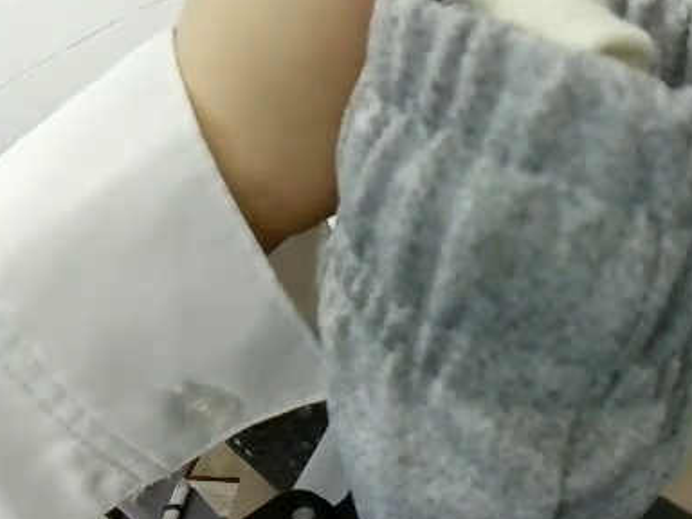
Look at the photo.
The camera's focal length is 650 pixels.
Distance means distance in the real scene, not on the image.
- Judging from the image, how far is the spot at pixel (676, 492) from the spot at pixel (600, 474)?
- Around 53.1 centimeters, point to point.
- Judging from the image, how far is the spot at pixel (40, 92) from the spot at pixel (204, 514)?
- Around 137.7 centimeters, point to point.
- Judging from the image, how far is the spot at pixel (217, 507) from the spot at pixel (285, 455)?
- Around 139.7 centimeters, point to point.
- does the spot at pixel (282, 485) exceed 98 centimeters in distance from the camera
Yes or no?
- no
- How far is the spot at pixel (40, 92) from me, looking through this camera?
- Looks like 180.0 centimeters.
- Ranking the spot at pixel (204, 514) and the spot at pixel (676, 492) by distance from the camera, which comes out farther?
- That's the spot at pixel (204, 514).
